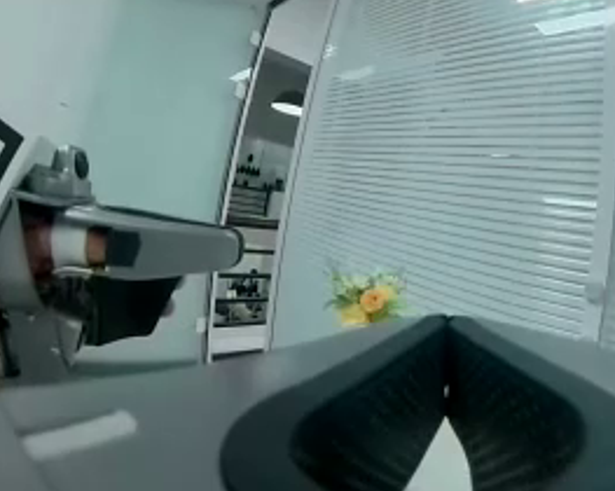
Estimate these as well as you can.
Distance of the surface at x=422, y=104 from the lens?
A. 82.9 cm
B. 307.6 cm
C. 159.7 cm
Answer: A
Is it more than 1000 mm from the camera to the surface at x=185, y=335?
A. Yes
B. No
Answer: A
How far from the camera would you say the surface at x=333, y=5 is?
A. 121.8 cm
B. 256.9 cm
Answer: A
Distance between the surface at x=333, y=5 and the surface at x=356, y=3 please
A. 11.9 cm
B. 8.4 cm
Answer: A
